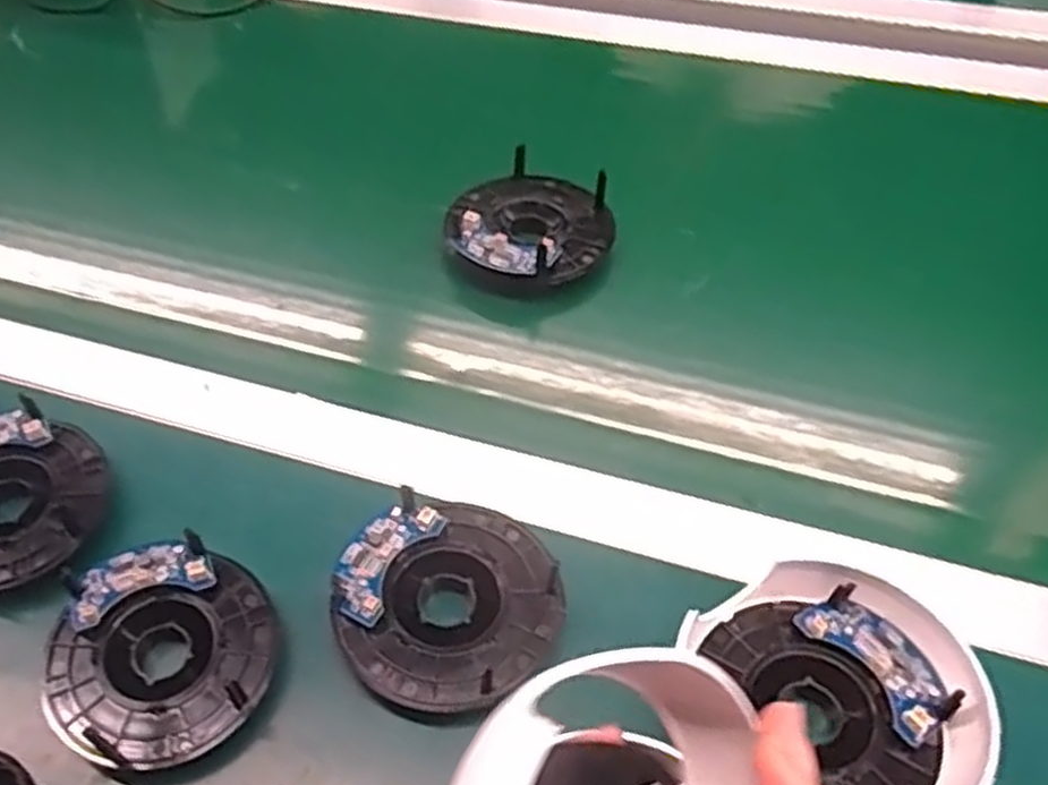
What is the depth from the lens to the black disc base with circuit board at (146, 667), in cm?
38.7
